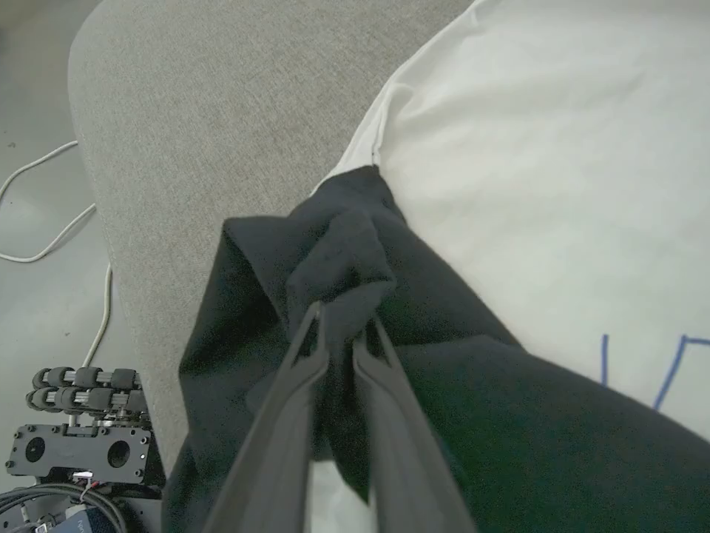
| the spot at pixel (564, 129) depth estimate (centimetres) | 13.9 |
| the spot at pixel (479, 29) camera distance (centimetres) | 16.7 |
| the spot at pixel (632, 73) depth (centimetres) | 14.4 |
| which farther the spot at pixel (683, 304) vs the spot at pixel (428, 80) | spot at pixel (428, 80) |
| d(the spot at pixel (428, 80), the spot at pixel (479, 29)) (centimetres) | 3.7 |
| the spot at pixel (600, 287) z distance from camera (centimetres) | 11.9 |
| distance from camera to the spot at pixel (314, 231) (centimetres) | 13.3 |
